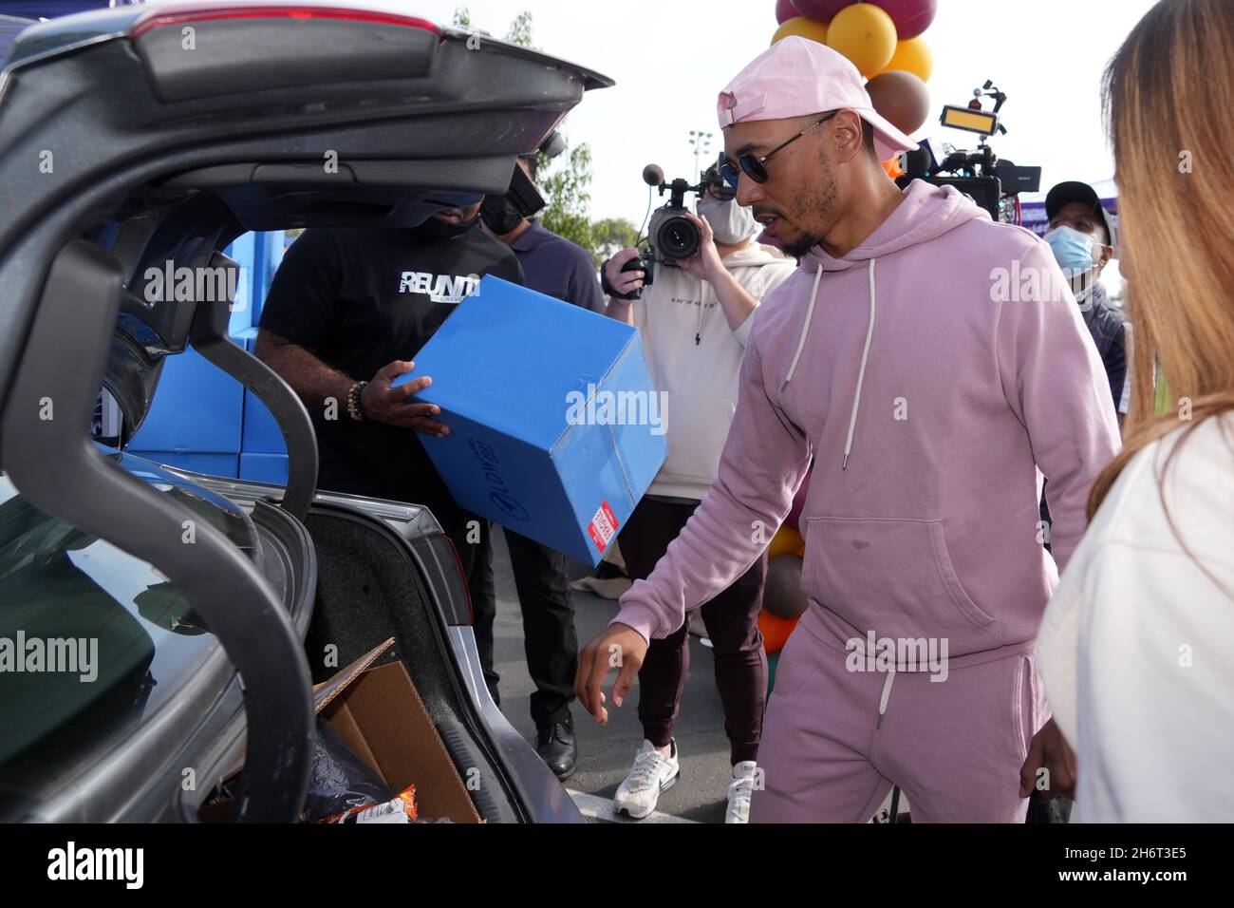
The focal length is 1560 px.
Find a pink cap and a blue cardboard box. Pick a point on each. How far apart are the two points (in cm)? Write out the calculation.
Pink cap: pixel (805, 91), depth ≈ 179.3 cm
Blue cardboard box: pixel (542, 415), depth ≈ 208.9 cm
Gap in the image plane ≈ 48.4 cm
Depth gap = 208.9 - 179.3 = 29.6 cm
Distance = √(gap in the image plane² + depth gap²) = √(48.4² + 29.6²) = 56.7 cm
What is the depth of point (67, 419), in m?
1.14
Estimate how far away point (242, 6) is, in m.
1.17
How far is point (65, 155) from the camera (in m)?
1.16
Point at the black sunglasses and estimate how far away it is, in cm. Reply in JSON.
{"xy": [757, 160], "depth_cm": 180.7}
